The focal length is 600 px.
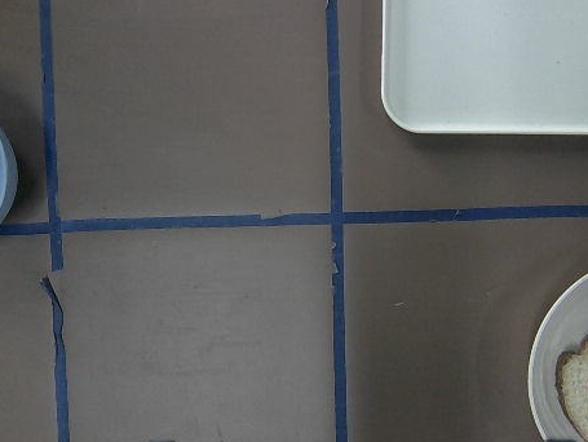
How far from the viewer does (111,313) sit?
516 mm

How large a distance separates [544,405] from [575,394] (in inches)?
1.04

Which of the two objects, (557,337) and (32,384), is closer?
(557,337)

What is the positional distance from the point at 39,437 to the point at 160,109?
0.996 feet

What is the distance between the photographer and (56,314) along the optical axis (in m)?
0.52

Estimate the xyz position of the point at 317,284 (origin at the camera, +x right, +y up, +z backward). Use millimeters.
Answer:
(20, -54, -506)

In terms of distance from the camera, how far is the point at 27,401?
20.52 inches

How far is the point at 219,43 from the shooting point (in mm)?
507

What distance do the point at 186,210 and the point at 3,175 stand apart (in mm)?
144

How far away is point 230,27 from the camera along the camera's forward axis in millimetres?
506

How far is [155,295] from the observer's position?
514mm

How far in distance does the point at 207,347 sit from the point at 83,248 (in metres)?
0.14

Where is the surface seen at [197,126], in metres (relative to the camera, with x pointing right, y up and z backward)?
(-0.082, 0.080, -0.509)

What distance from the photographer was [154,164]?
51.2cm

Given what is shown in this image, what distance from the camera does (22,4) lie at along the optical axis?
0.52 meters

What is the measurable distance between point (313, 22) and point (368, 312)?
247 mm

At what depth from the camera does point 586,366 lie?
47.7cm

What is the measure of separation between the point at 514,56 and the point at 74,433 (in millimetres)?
493

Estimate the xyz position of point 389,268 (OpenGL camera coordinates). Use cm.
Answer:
(8.1, -4.0, -50.2)
